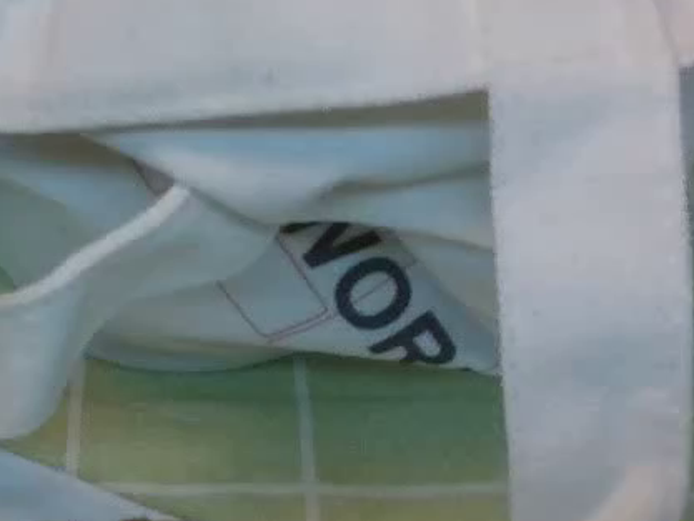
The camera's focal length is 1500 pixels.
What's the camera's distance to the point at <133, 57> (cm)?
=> about 21.1 centimetres
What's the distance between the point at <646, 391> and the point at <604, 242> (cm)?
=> about 2.2 centimetres
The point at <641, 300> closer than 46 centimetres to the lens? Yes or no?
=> yes
